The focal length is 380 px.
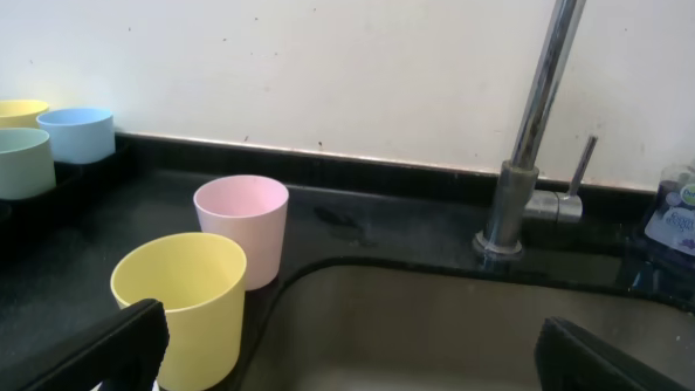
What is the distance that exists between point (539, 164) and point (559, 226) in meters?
0.114

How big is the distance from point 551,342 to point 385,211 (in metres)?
0.395

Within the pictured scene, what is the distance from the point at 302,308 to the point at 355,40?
31.3 centimetres

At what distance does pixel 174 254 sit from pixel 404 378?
311 mm

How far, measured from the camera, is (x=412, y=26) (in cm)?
44.6

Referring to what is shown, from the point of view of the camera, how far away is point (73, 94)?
519 mm

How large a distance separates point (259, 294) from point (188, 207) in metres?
0.176

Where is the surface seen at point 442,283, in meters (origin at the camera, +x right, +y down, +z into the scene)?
(0.100, 0.092, 0.397)

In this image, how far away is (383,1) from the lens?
0.438 m

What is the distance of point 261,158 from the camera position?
0.511 meters

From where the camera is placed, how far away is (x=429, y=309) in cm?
41.0

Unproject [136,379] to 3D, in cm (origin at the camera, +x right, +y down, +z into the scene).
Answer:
(-4.6, 4.0, 8.3)

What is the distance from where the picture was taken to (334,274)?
0.390 m

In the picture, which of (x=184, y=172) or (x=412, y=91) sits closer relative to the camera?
(x=412, y=91)

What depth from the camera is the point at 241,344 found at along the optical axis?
28.2 cm

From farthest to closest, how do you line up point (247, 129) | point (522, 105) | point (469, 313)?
point (247, 129)
point (522, 105)
point (469, 313)

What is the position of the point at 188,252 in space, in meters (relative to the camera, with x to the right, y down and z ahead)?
(-0.109, 0.039, 0.265)

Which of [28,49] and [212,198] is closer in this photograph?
[212,198]

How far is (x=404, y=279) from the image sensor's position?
1.301ft

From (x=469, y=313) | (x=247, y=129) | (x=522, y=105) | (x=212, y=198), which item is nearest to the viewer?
(x=212, y=198)

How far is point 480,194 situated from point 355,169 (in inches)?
6.72

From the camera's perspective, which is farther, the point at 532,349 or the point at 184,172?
the point at 184,172

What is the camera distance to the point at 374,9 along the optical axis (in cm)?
44.2
